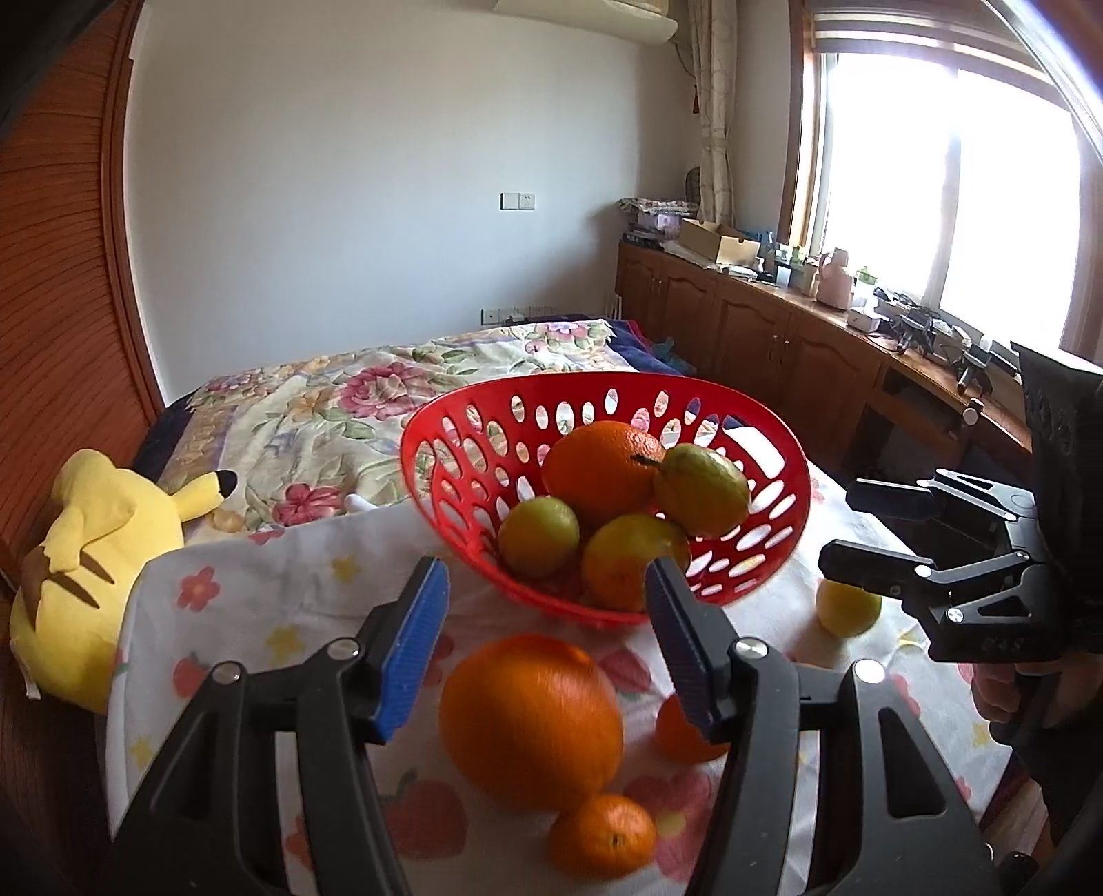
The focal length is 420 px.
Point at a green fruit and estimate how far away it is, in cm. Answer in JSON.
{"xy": [538, 536], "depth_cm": 24.9}
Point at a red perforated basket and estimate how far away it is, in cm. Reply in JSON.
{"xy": [476, 446], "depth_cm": 30.5}
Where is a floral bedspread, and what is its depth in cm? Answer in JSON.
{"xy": [308, 433], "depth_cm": 85.4}
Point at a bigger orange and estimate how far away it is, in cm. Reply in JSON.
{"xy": [530, 717], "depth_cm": 13.0}
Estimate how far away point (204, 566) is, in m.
0.24
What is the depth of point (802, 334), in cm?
120.8
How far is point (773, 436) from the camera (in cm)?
26.0
